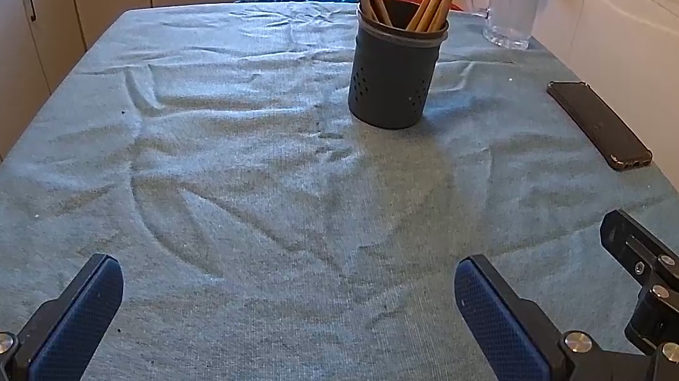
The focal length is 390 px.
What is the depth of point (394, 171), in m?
0.308
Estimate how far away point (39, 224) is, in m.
0.249
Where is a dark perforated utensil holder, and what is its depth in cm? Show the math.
Position in the image: (394, 62)
Edge pixels: (355, 52), (432, 76)
Apparent span = sqrt((432 - 355)^2 + (76 - 52)^2) = 81 px
Actual span: about 7.0 cm
Distance from the camera = focal length * actual span / apparent span = 390 * 7.0 / 81 = 33.7 cm
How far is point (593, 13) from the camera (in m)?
0.524
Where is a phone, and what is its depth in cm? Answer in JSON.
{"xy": [617, 143], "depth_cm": 32.4}
